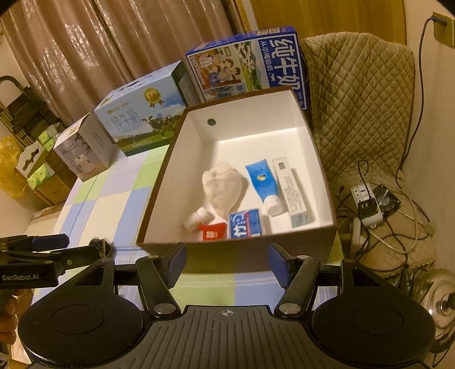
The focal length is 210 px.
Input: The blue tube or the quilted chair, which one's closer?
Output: The blue tube.
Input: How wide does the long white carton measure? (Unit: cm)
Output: 2.9 cm.
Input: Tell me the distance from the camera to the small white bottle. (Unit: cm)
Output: 37.5 cm.
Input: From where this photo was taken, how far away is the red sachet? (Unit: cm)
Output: 36.1 cm.
